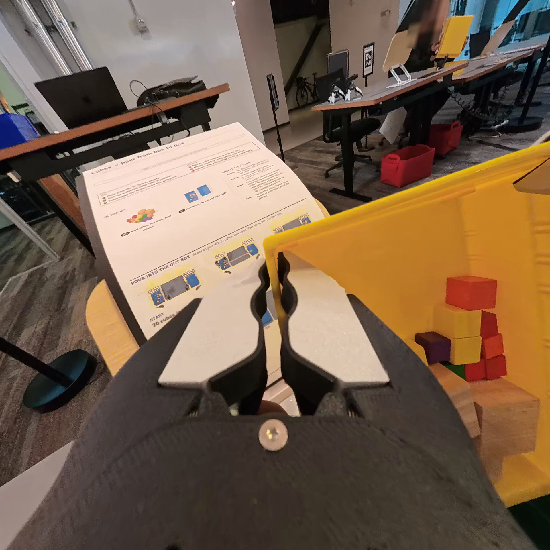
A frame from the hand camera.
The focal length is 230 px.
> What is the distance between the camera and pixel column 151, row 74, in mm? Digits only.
3226
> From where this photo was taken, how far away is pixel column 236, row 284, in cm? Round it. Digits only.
10
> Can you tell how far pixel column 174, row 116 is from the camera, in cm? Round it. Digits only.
132
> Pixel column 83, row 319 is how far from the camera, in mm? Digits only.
1980
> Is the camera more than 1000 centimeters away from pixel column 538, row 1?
no
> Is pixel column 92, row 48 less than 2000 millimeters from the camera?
no
